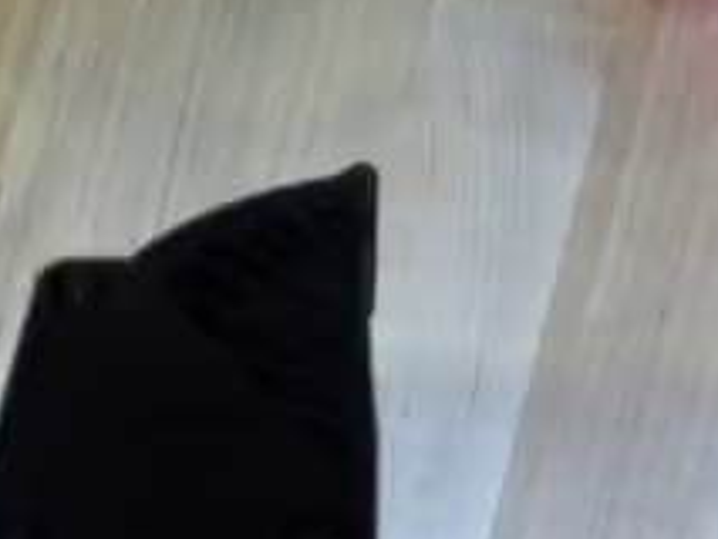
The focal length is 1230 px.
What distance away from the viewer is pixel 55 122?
30.2 cm

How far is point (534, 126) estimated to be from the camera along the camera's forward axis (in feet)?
0.969

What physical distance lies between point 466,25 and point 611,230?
6.2 centimetres

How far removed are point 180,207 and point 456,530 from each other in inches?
3.92

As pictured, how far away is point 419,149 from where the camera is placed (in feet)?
0.971

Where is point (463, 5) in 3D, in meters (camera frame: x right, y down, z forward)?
(0.026, -0.066, 0.300)

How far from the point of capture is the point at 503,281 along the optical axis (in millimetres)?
291

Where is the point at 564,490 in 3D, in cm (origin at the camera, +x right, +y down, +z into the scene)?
(4.7, 5.0, 28.4)

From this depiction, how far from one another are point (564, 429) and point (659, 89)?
0.085m

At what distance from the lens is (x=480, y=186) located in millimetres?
294

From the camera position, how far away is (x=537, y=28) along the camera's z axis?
0.298m

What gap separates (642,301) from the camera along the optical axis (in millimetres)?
289

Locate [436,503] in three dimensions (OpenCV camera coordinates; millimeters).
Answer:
(18, 53, 286)

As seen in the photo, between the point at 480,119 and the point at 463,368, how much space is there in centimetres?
6.0

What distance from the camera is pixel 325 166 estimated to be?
0.972ft

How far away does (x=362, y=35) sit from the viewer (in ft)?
0.985

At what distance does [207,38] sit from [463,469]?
0.121 metres
